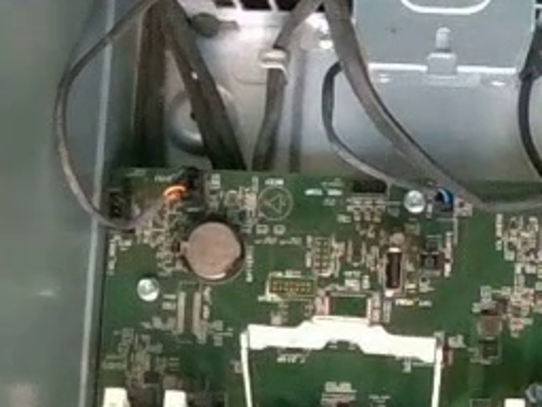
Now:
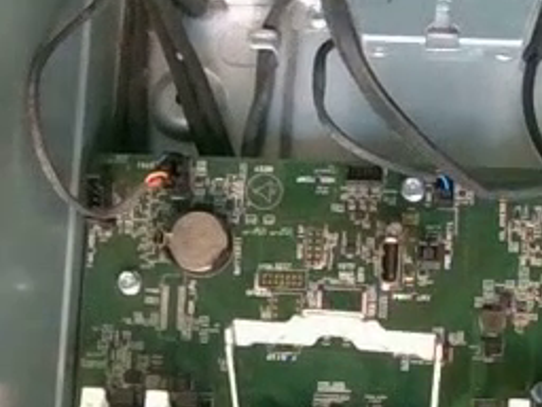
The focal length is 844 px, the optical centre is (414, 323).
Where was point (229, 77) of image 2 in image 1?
[241, 94]
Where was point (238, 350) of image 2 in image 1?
[251, 353]
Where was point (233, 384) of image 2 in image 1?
[247, 385]
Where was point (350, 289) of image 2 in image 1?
[355, 295]
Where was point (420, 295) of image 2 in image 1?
[421, 301]
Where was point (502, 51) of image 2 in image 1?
[498, 78]
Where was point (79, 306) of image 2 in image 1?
[101, 311]
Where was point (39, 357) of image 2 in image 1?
[64, 359]
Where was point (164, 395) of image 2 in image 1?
[181, 395]
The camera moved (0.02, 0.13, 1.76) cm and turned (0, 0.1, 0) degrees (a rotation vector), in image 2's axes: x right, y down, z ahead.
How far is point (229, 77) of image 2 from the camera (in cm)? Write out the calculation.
In image 1: (241, 94)
Lens distortion: small
With the camera's turn undone = (241, 94) rotated by (0, -0.1, 0) degrees = (239, 94)
Shift in y = 94 − 77 = 17 px
Pixels from centre = 94 − 323 = -229 px
Depth = (focal length × move down − pixels from centre × move ahead) ÷ shift = (844 × 0.13 − (-229) × 1.76) ÷ 17 = (109.72 − (-403.04)) ÷ 17 = 512.76 ÷ 17 = 30.2 cm
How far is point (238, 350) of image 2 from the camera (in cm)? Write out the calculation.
In image 1: (251, 353)
Lens distortion: small
With the camera's turn undone = (251, 353) rotated by (0, -0.1, 0) degrees = (249, 353)
Shift in x = 249 − 238 = 11 px
Pixels from centre = 249 − 414 = -165 px
Depth = (focal length × move right − pixels from centre × move ahead) ÷ shift = (844 × 0.02 − (-165) × 1.76) ÷ 11 = (16.88 − (-290.4)) ÷ 11 = 307.28 ÷ 11 = 27.9 cm
